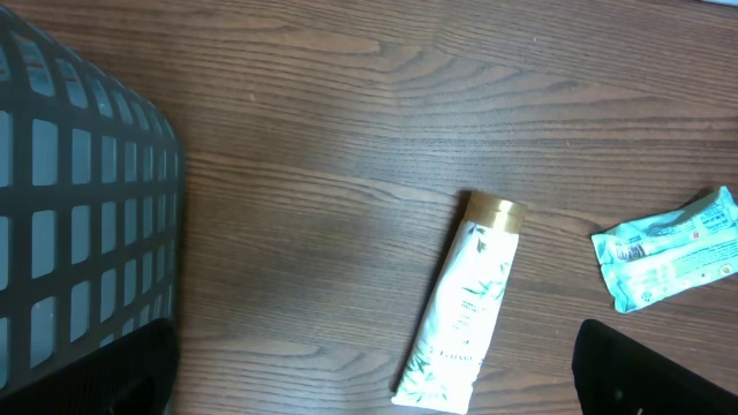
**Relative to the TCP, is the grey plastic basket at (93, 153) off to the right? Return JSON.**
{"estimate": false}

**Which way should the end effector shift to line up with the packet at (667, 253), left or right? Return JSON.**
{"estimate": "right"}

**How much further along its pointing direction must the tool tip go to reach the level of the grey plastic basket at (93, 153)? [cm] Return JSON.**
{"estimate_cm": 10.1}

